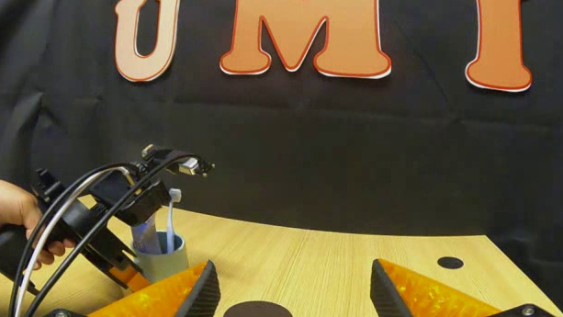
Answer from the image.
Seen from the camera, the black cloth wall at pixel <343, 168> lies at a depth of 60.8 cm.
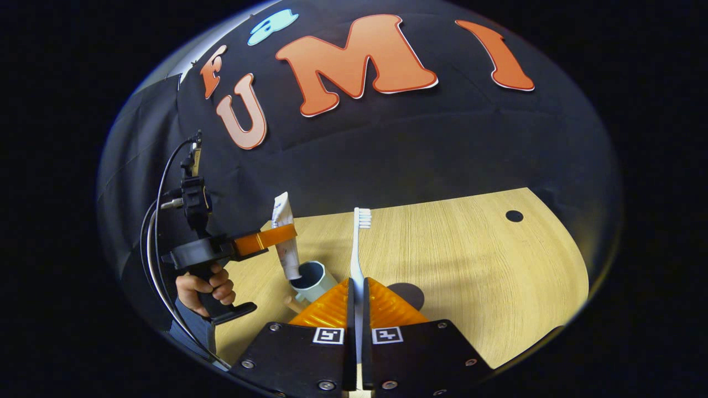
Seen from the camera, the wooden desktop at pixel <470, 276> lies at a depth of 28.3 cm.
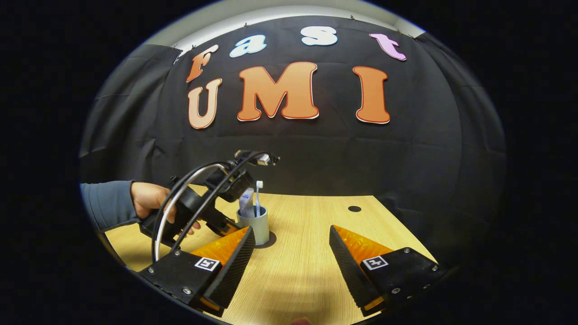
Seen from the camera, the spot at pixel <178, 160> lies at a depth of 73.8 cm.
